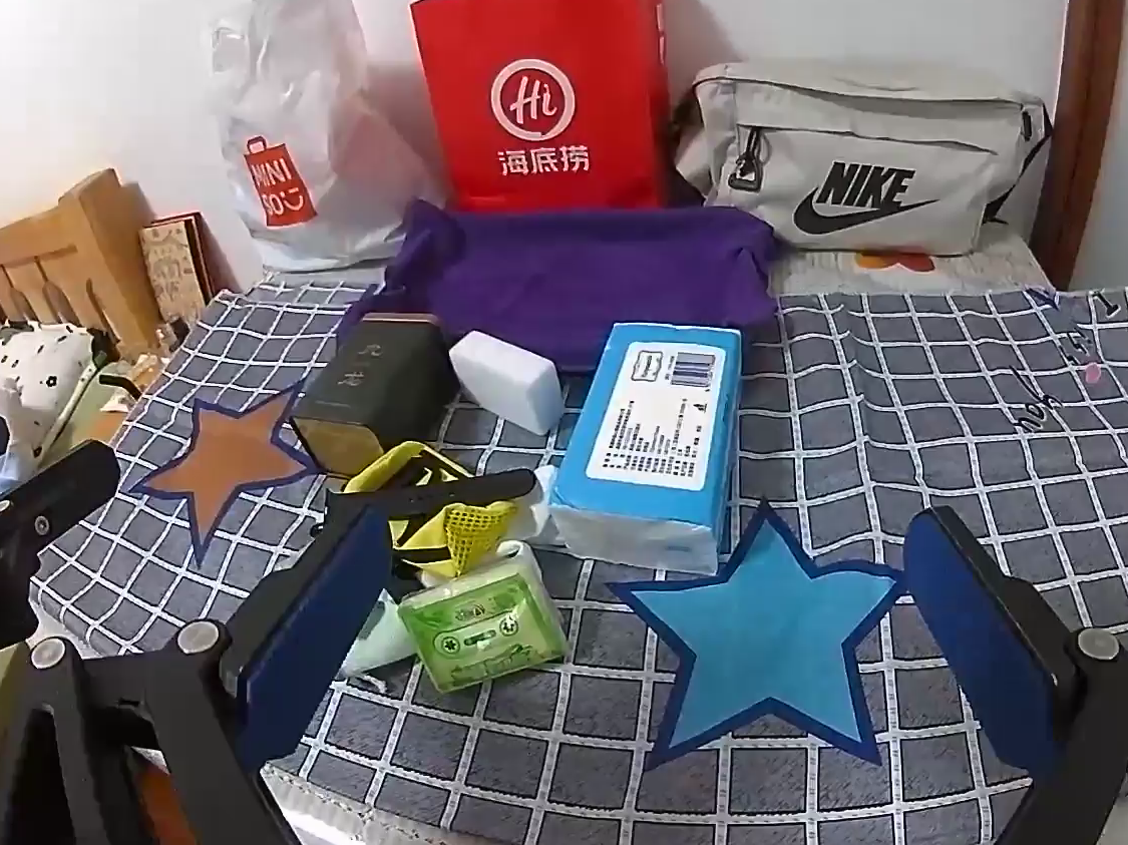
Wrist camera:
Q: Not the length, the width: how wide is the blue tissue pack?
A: 9.4 centimeters.
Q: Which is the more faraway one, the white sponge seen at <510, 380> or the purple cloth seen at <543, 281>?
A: The purple cloth.
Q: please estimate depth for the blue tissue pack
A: 33.0 centimeters.
